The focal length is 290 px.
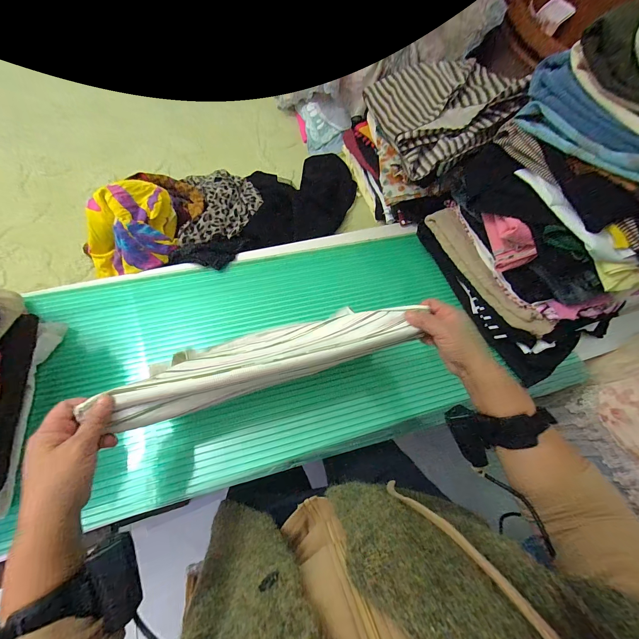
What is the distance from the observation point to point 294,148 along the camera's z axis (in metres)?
0.853

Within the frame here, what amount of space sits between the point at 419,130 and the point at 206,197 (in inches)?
17.88

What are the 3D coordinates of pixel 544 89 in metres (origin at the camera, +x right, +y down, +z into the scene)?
(0.310, -0.317, 0.400)

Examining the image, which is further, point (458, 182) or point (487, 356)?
point (458, 182)

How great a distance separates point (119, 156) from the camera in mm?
774

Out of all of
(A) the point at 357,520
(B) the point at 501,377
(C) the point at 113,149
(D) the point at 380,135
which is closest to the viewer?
(A) the point at 357,520

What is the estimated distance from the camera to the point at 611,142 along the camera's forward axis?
1.185 feet

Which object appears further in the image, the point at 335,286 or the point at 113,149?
the point at 113,149

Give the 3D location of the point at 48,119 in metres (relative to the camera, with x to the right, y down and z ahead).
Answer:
(-0.732, -0.541, 0.783)

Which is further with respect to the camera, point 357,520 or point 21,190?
point 21,190

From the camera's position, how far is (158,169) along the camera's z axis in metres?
0.777

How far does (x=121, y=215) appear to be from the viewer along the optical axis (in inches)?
21.99

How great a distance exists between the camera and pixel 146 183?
0.611 m

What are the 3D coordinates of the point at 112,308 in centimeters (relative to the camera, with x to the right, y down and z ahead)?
(-39.9, -2.1, 55.9)

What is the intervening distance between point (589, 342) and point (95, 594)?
872mm

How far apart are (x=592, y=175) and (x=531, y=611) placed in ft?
1.587

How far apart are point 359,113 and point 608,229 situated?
24.23 inches

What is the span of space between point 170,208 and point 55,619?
0.646 meters

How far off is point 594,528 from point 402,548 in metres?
0.233

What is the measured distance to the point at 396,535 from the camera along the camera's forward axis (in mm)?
216

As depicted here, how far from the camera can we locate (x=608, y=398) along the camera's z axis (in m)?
0.576

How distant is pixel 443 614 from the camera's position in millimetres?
156

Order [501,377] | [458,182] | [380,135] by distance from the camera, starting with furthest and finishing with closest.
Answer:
[380,135] > [458,182] > [501,377]
